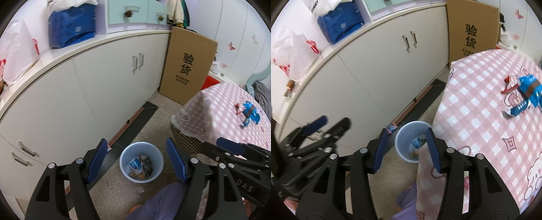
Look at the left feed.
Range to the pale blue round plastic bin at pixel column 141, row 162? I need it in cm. 66.2
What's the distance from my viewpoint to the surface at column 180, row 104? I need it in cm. 118.2
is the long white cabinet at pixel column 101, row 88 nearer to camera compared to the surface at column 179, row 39 Yes
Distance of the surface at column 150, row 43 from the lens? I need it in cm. 59.8
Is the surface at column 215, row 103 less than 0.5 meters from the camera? Yes
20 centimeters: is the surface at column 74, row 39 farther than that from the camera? Yes
